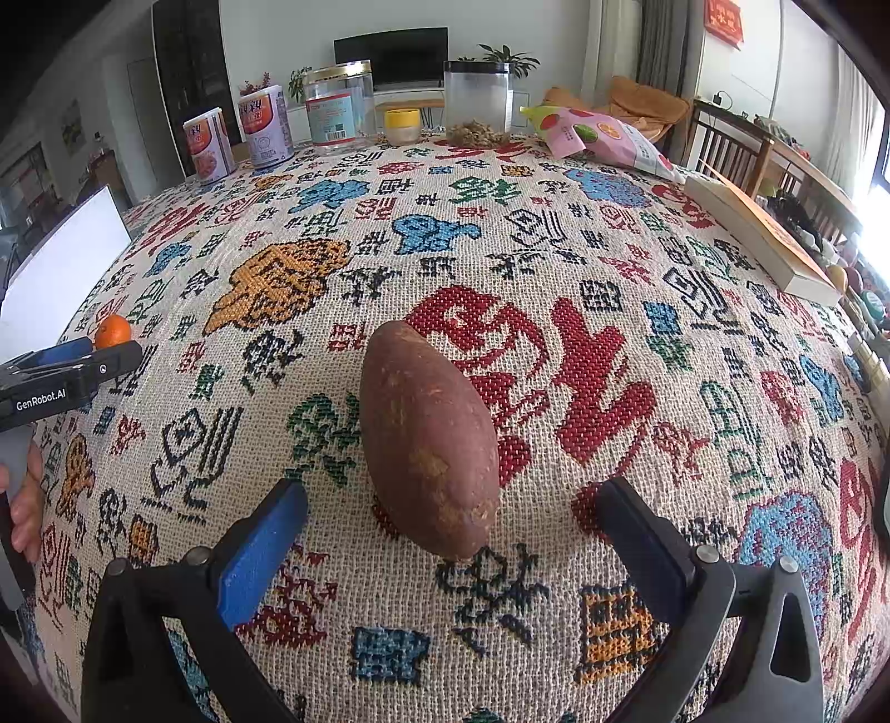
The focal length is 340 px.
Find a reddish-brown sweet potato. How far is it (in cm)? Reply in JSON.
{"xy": [428, 430], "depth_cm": 8.5}
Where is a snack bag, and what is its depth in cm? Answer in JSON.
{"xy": [570, 131], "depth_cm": 28.4}
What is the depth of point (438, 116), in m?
1.919
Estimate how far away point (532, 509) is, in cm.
10.5
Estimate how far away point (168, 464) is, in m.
0.112
